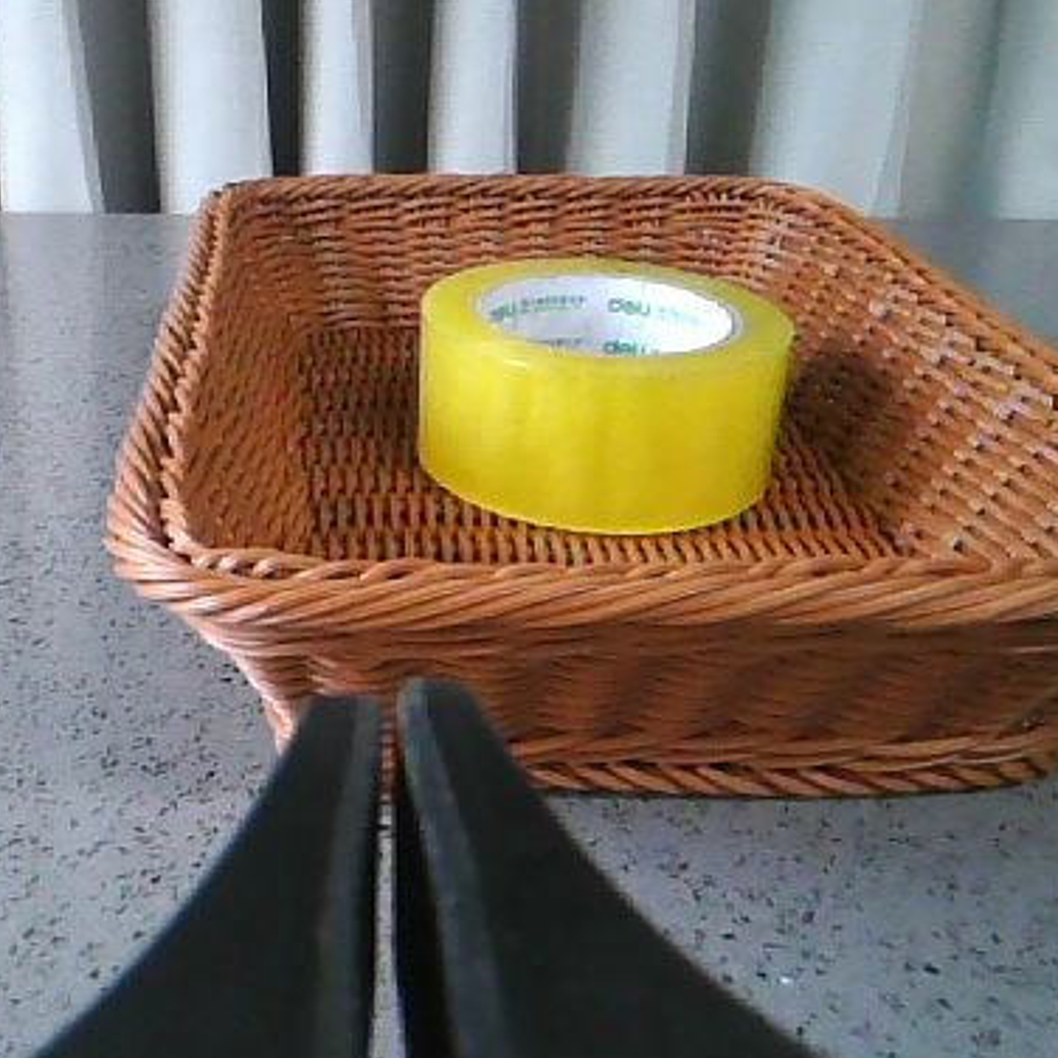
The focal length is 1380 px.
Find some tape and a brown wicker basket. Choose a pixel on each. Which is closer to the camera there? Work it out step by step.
Tape: pixel (597, 392), depth ~ 37.4 cm
Brown wicker basket: pixel (949, 662), depth ~ 27.5 cm
Depths: 27.5 < 37.4
Closer to the camera: brown wicker basket
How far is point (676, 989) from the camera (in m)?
0.07
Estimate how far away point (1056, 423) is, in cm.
35.3
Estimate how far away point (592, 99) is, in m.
0.75
